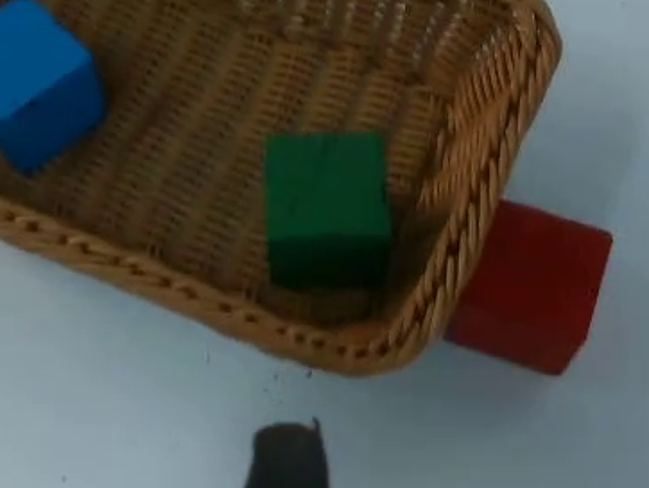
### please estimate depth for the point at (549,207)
~504 millimeters

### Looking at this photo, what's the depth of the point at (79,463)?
~450 millimeters

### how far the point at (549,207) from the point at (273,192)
~140 millimeters

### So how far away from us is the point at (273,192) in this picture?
~433 millimeters

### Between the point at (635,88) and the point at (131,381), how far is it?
~271 millimeters

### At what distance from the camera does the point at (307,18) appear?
~517 millimeters

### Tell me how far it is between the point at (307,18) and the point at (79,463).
~229 millimeters

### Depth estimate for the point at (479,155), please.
~445 millimeters

